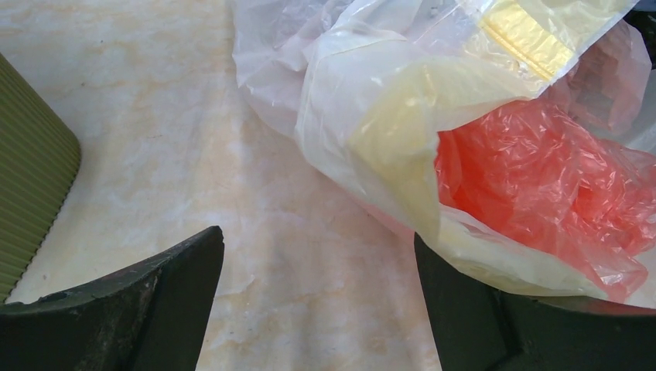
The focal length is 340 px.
(1) Range to the point at (544, 236) (inches)?
Solution: 5.0 inches
(2) Check the photo: how much farther is the point at (623, 248) than the point at (442, 49) (inches)?
Solution: 2.0 inches
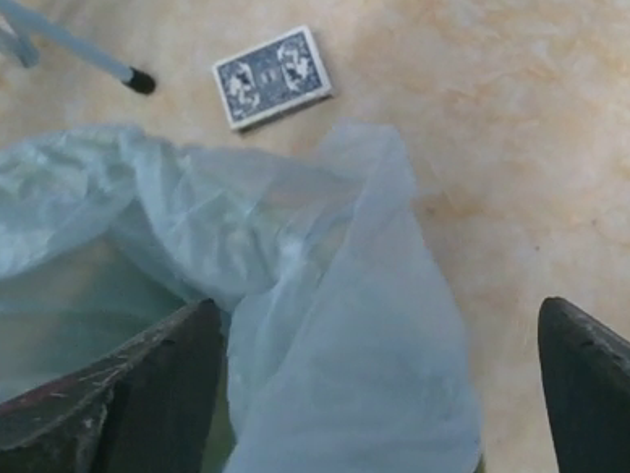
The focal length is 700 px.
(3) Range to the point at (336, 204) (inches)?
Solution: 9.9 inches
(4) Check the photo: how much farther is the point at (603, 93) than the point at (326, 321) (inches)?
Solution: 12.2 inches
